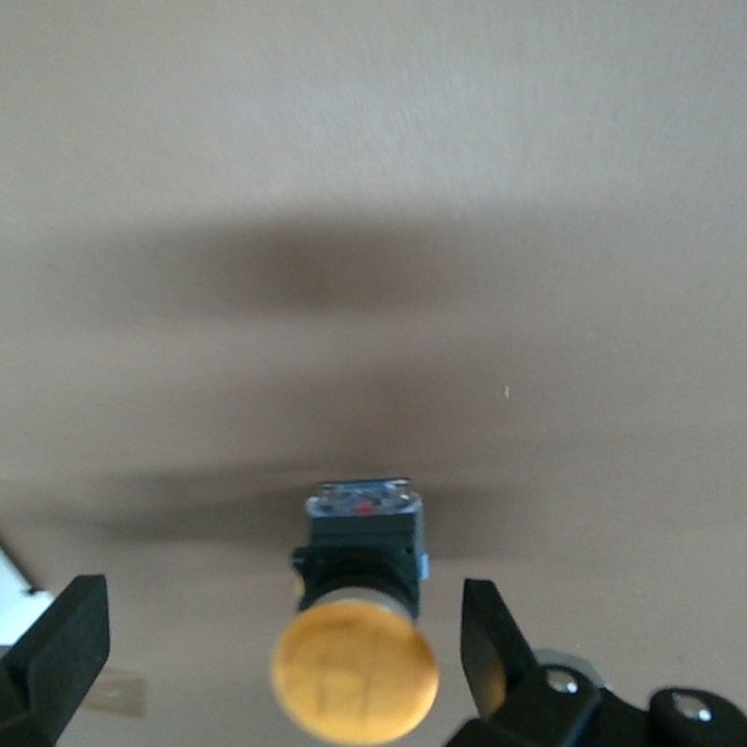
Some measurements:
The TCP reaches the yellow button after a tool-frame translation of 1.5cm right, 0.1cm down and 3.1cm back.
